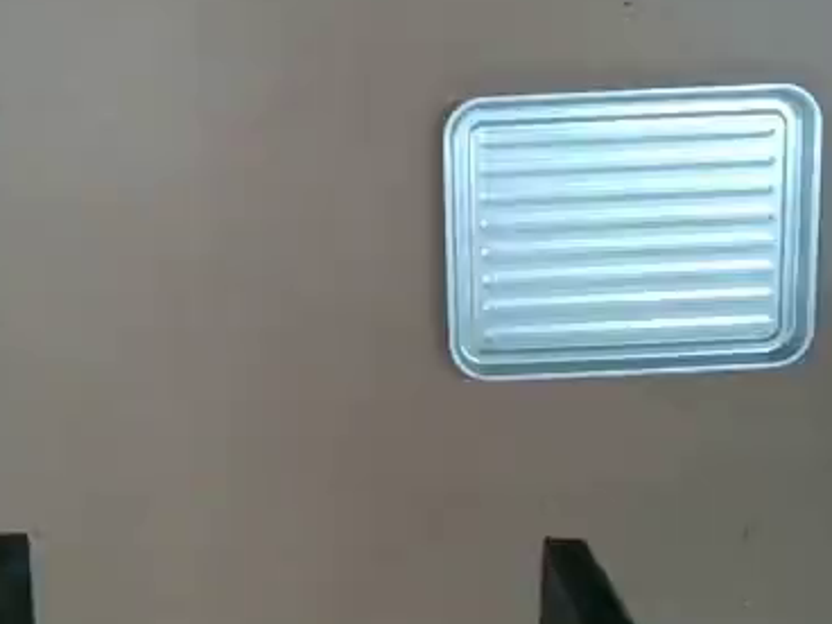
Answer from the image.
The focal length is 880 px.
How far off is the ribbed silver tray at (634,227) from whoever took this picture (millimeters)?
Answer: About 615 millimeters.
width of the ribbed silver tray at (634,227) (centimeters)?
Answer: About 26.0 centimeters.
